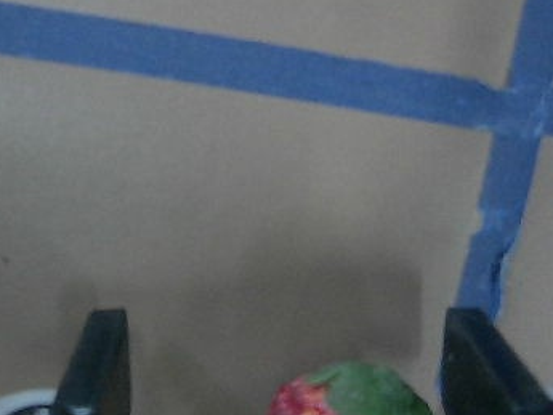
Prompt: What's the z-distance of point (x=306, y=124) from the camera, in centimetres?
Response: ~14.7 cm.

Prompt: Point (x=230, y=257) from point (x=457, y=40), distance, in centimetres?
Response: ~6.2 cm.

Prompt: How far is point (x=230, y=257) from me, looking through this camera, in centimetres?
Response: ~15.2 cm.

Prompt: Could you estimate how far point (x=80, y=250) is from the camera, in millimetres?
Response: ~149 mm.

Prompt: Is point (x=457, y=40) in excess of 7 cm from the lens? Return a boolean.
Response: True

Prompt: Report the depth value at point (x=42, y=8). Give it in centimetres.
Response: ~13.8 cm.

